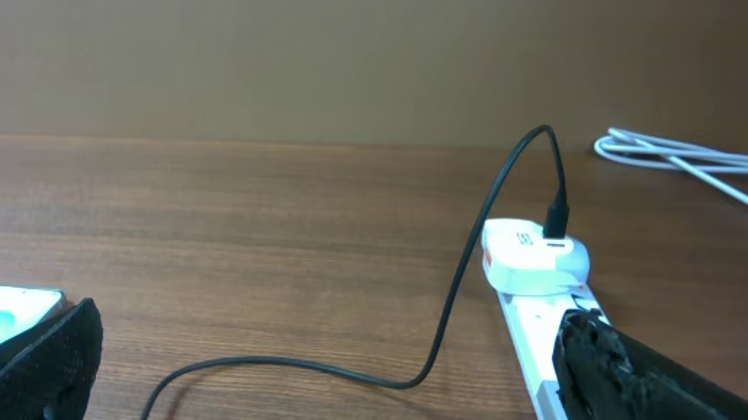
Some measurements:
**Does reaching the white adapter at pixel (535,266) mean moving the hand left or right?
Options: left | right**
right

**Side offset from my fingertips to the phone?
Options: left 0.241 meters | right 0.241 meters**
left 0.241 meters

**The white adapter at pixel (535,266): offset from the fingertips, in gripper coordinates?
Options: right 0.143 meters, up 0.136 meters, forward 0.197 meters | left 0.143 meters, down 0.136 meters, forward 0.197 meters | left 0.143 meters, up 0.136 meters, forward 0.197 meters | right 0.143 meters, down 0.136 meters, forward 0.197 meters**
right 0.143 meters, down 0.136 meters, forward 0.197 meters

